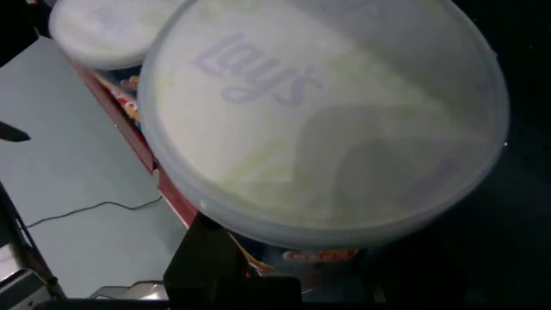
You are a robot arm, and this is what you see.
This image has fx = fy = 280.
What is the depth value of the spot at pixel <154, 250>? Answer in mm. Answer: 1200 mm.
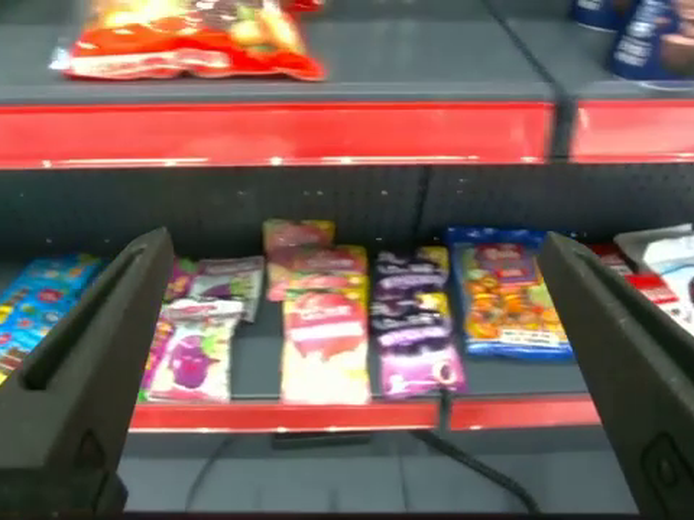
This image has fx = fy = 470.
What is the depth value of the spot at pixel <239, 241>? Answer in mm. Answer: 782 mm.
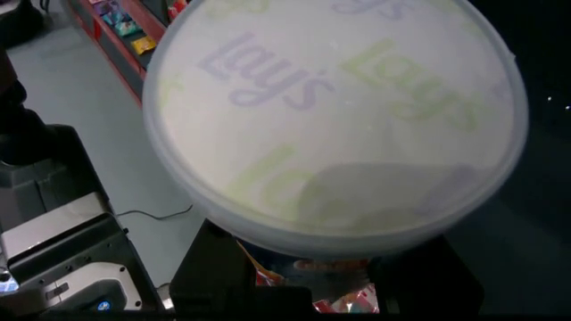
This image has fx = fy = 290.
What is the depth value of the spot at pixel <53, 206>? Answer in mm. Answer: 474 mm.
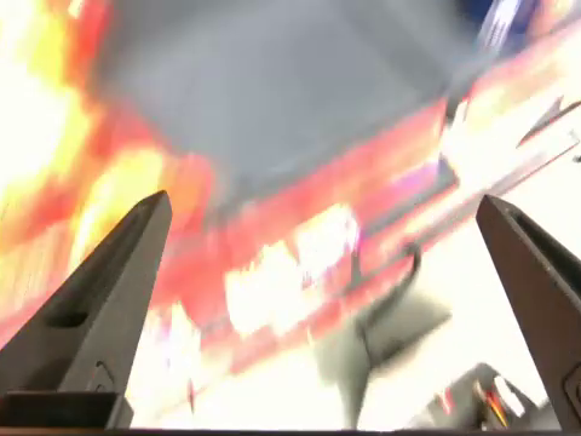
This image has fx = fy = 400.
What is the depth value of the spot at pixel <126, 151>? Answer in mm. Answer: 205 mm.
